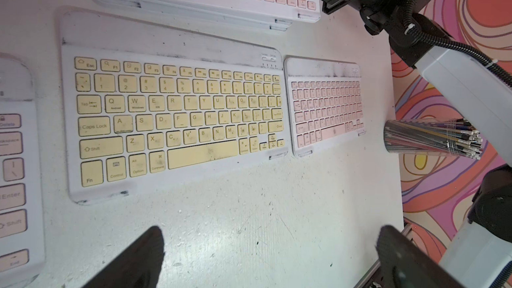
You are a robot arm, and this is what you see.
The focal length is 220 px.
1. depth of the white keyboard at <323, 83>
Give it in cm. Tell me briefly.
Depth: 40.6 cm.
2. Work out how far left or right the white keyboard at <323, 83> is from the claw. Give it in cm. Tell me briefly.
Looks like 9.8 cm to the right.
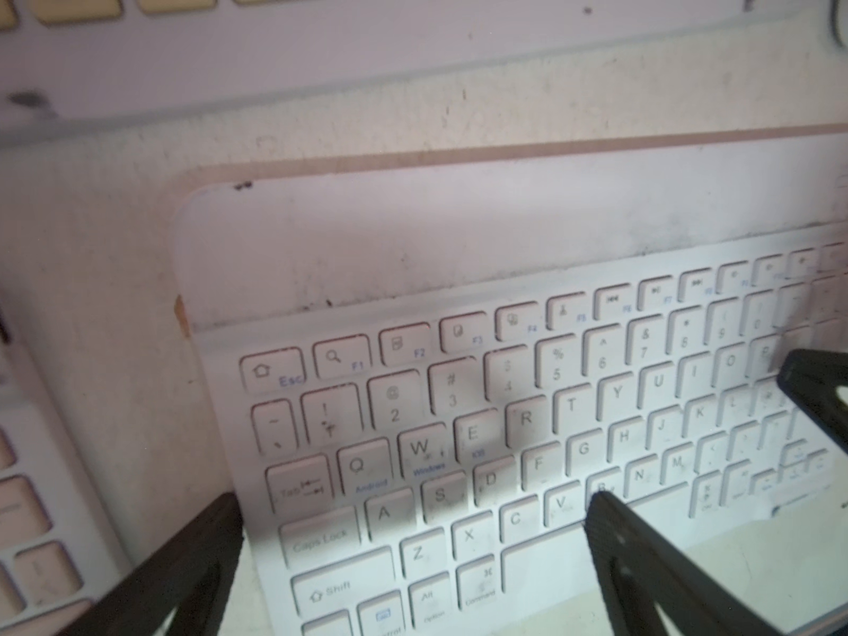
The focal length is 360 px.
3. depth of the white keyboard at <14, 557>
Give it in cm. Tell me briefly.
Depth: 8.1 cm.
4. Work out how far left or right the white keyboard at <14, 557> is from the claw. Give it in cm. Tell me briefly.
Looks like 9.1 cm to the left.
